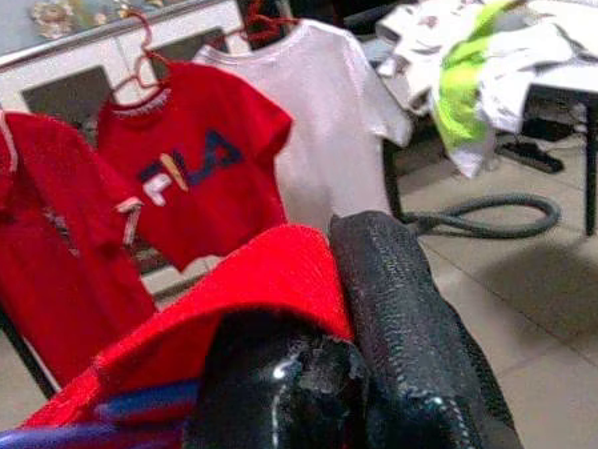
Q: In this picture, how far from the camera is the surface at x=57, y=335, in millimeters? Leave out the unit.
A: 1024
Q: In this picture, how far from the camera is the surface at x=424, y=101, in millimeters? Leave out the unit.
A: 760
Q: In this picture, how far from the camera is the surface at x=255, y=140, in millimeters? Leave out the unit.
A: 877
